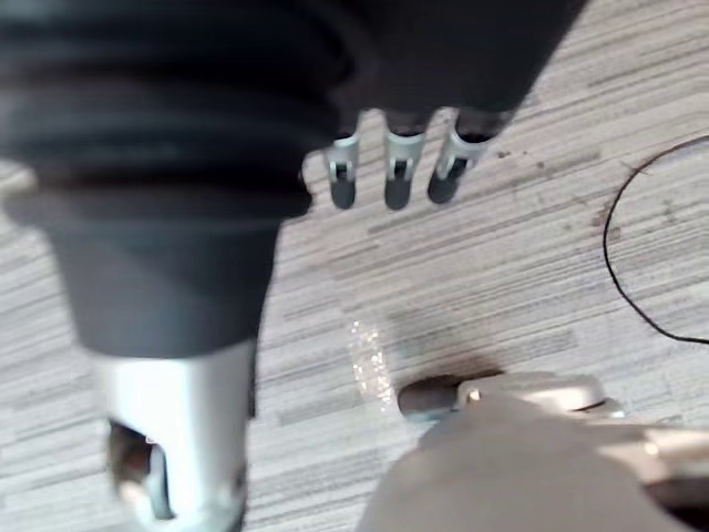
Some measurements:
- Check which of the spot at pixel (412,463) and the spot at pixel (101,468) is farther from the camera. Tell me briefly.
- The spot at pixel (101,468) is further away.
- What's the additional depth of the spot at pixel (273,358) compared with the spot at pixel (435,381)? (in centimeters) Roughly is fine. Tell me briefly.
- Approximately 8 centimeters.
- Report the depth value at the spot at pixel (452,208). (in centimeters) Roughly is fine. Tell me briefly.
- Estimated at 58 centimeters.
